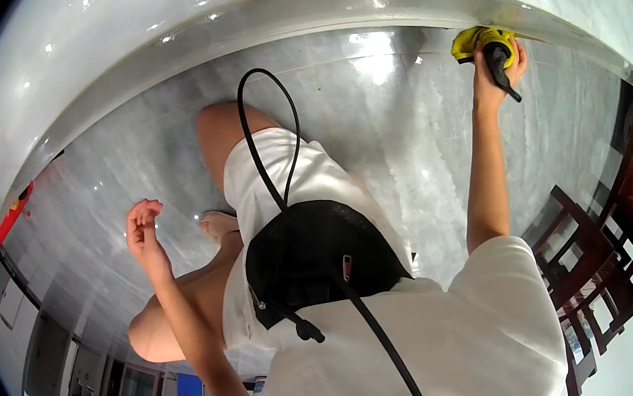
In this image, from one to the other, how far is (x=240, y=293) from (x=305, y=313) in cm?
20.3

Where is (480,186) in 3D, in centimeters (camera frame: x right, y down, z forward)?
(24.2, -1.9, 31.1)

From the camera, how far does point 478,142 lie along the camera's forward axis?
1.018ft

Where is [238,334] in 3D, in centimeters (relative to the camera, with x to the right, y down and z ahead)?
(-14.6, 24.1, 38.2)

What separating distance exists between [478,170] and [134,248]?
517 millimetres

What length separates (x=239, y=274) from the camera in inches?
16.80

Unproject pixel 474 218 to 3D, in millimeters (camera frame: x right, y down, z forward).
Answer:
(238, 29, 319)

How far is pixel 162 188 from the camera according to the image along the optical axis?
25.22 inches

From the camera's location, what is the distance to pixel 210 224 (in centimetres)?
69.0

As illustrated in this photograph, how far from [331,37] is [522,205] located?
89.2 centimetres

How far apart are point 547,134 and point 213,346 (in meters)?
1.087

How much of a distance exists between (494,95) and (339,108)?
342 millimetres

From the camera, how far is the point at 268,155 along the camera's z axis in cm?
38.2

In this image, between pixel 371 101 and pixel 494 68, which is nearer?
pixel 494 68

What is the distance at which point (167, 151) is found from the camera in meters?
0.585

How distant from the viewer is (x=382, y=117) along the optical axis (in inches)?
21.83

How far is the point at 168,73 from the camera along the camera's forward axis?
0.340m

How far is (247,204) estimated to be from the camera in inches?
15.04

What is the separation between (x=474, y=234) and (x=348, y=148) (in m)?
0.370
